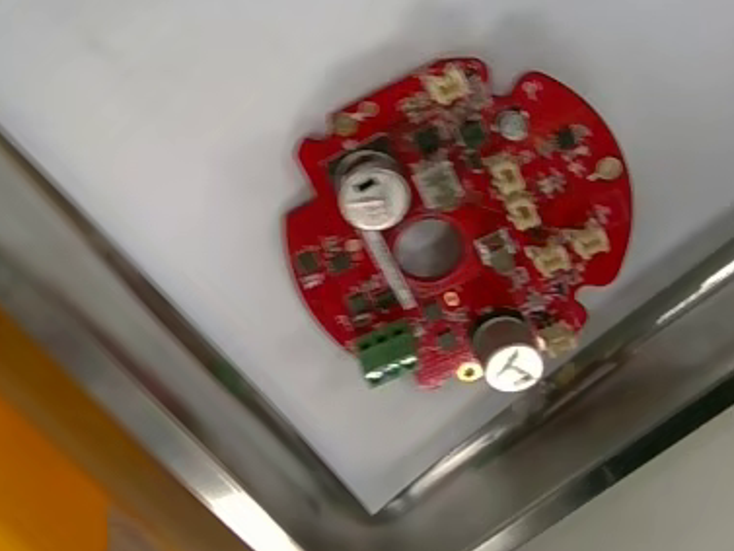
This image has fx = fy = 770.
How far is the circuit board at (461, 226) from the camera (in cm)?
19.9
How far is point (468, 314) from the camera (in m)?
0.21
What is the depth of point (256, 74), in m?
0.19
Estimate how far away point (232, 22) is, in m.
0.18
